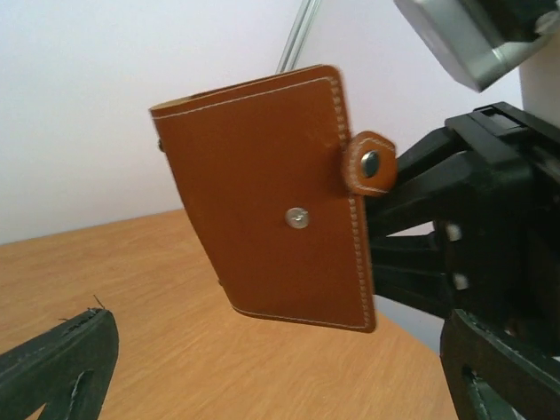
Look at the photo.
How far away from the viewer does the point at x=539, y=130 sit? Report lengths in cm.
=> Close to 11.8cm.
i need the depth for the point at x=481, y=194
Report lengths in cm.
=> Estimated at 10.6cm.
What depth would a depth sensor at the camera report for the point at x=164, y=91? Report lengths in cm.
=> 62.0cm.
